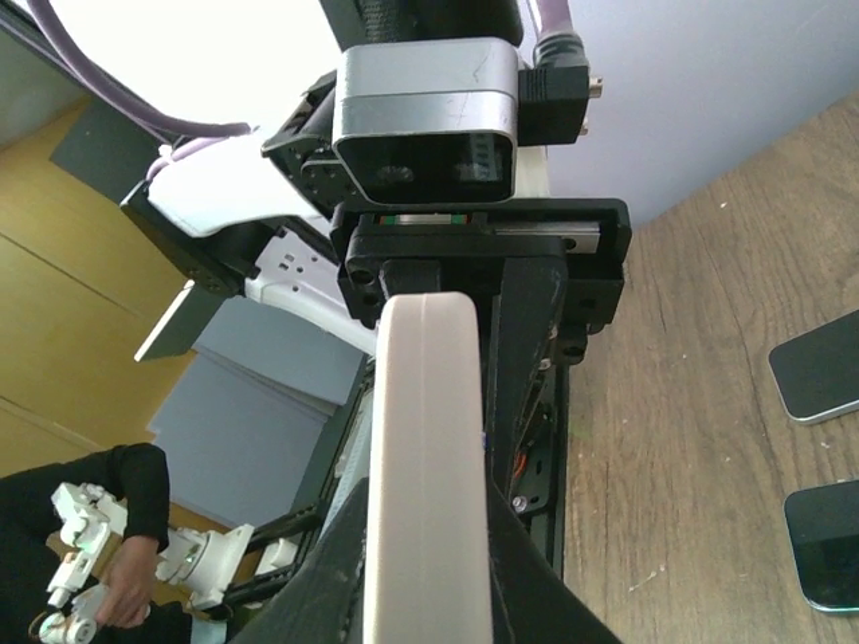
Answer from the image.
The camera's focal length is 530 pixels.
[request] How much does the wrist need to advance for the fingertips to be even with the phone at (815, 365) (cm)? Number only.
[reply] 25.1
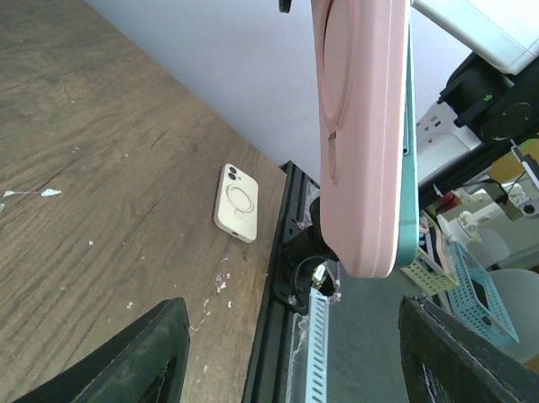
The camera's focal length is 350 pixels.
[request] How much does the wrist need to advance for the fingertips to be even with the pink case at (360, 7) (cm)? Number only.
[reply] 3.6
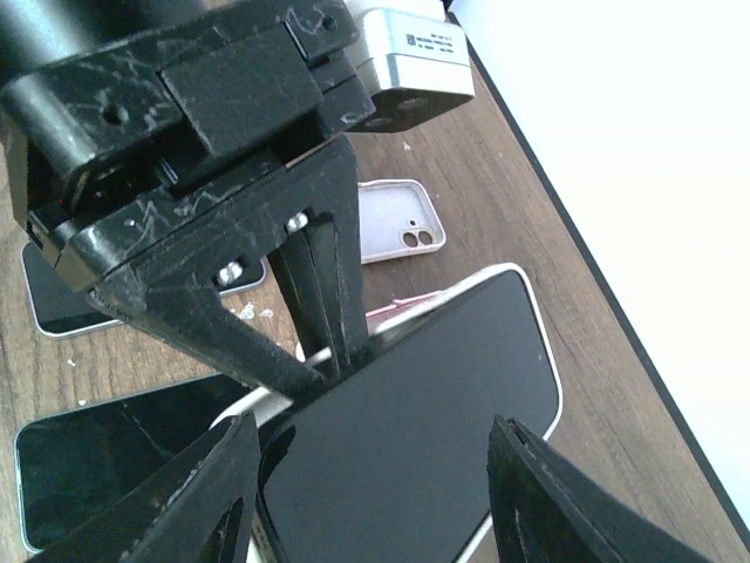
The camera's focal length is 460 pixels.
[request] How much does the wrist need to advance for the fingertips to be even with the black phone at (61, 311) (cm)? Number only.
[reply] 17.8
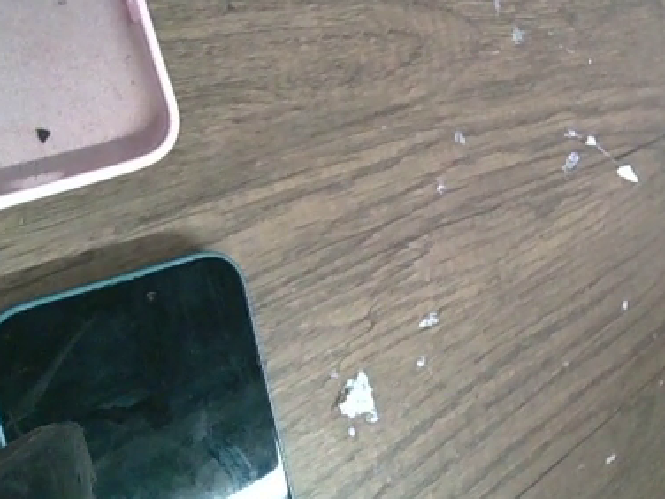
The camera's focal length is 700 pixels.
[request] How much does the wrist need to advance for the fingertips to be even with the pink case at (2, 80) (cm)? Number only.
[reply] 9.9
